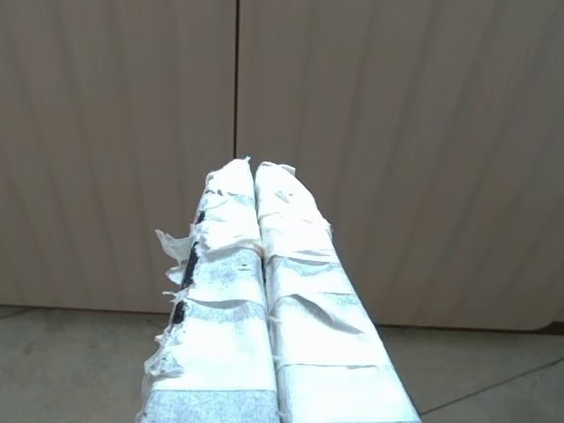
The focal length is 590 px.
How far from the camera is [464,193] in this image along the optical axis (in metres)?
0.655

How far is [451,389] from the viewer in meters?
0.858

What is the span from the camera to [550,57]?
529 mm

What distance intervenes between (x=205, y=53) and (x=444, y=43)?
19.9cm

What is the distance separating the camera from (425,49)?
51.8 cm

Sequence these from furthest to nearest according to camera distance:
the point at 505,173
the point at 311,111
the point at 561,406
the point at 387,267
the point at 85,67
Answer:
the point at 561,406 > the point at 387,267 > the point at 505,173 > the point at 311,111 > the point at 85,67

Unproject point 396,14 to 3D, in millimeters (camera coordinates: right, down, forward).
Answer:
(88, -157, 493)

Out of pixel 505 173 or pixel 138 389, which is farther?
pixel 138 389

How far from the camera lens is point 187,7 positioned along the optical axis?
0.480 metres

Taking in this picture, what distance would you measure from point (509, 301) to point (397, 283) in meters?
0.152

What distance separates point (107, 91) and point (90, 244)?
24.6cm

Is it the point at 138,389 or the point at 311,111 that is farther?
the point at 138,389

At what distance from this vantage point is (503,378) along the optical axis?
2.874 ft

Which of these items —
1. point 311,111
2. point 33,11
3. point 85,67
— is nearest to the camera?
point 33,11

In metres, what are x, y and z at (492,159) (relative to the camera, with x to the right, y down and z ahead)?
(0.203, -0.050, 0.618)

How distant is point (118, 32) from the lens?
49.4 centimetres

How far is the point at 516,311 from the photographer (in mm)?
832

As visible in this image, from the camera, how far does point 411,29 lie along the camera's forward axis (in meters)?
0.504

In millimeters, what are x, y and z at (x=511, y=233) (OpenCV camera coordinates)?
(253, 25, 707)

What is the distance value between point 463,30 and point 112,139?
1.097ft

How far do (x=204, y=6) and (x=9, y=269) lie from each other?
47.7 centimetres

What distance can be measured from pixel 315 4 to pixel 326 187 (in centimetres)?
21.4
